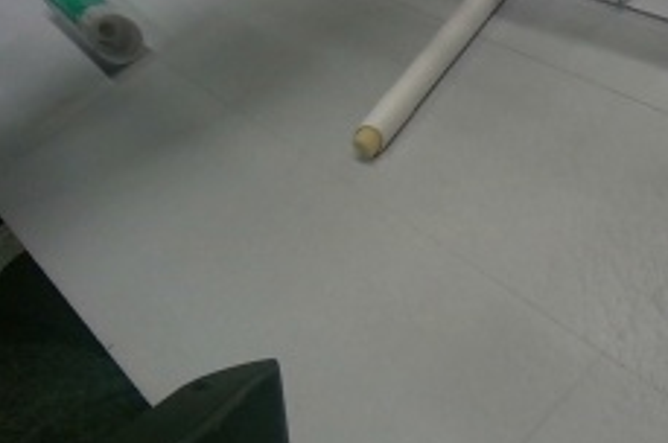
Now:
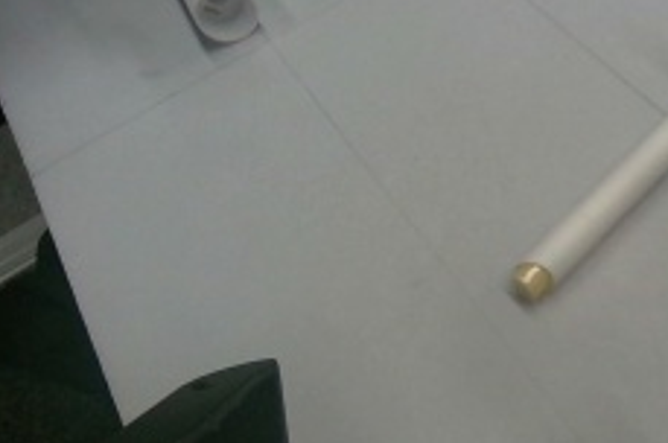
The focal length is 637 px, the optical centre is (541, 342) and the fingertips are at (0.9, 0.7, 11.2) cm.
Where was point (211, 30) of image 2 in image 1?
[109, 57]
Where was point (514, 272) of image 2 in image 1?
[355, 136]
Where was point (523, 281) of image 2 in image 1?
[361, 141]
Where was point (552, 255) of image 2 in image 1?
[380, 118]
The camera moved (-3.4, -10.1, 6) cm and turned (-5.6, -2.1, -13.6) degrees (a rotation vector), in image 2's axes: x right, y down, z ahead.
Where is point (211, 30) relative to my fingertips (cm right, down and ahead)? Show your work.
Same point in image 1: (109, 57)
Lens distortion: small
Without the rotation = (109, 57) rotated by (5.6, 2.1, 13.6) degrees = (207, -110)
Parallax in y = -110 − 30 = -140 px
Pixels from centre = -110 − 342 = -452 px
Depth = (focal length × move down − pixels from centre × move ahead) ÷ parallax = (637 × (-10.1) − (-452) × 6) ÷ (-140) = (-6433.7 − (-2712)) ÷ (-140) = -3721.7 ÷ (-140) = 26.6 cm
Right of the camera ≈ -13.9 cm
Down from the camera ≈ -13.2 cm
From the fingertips = (right, down, depth) − fingertips = (-13.9, -13.2, 26.6) − (0.9, 0.7, 11.2) = (-14.8, -13.9, 15.4) cm
Between the fingers? no
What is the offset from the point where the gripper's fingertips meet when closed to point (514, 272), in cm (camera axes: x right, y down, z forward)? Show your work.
Same point in image 1: (355, 136)
Lens distortion: small
Without the rotation = (355, 136) rotated by (5.6, 2.1, 13.6) degrees = (435, 30)
Parallax in y = 30 − 272 = -242 px
Pixels from centre = 30 − 342 = -312 px
Depth = (focal length × move down − pixels from centre × move ahead) ÷ parallax = (637 × (-10.1) − (-312) × 6) ÷ (-242) = (-6433.7 − (-1872)) ÷ (-242) = -4561.7 ÷ (-242) = 18.8 cm
Right of the camera = (x − centre x) × depth ÷ focal length = (514 − 541) × 18.8 ÷ 637 = -0.8 cm
Down from the camera = (y − centre y) × depth ÷ focal length = (272 − 342) × 18.8 ÷ 637 = -2.1 cm
From the fingertips = (right, down, depth) − fingertips = (-0.8, -2.1, 18.8) − (0.9, 0.7, 11.2) = (-1.7, -2.8, 7.6) cm
Between the fingers? no
